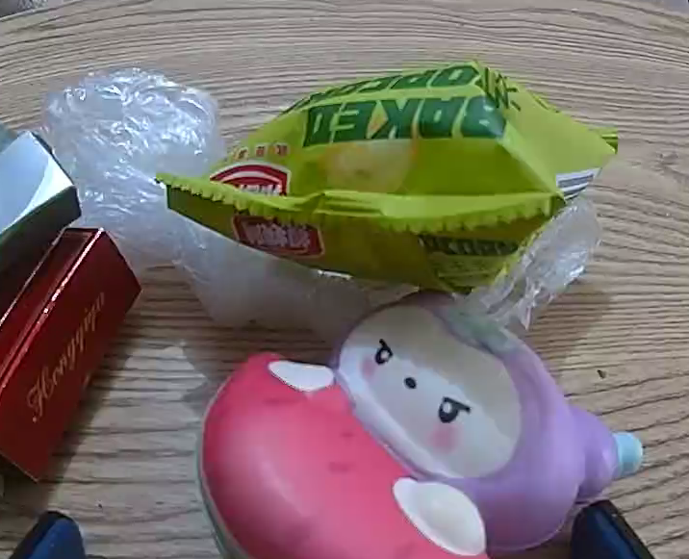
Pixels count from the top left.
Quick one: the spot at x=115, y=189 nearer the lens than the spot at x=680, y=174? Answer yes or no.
yes
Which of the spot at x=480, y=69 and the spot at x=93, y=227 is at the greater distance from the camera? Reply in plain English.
Between the spot at x=480, y=69 and the spot at x=93, y=227, the one lying at greater depth is the spot at x=93, y=227.
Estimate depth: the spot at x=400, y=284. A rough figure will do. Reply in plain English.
Seen from the camera, the spot at x=400, y=284 lies at a depth of 109 millimetres.
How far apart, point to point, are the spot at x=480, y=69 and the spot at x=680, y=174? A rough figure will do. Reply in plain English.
A string stretched from the spot at x=480, y=69 to the spot at x=680, y=174 would measure 141 millimetres.
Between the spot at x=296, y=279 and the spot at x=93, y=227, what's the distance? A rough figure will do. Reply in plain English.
The direct distance between the spot at x=296, y=279 and the spot at x=93, y=227 works out to 51 millimetres.
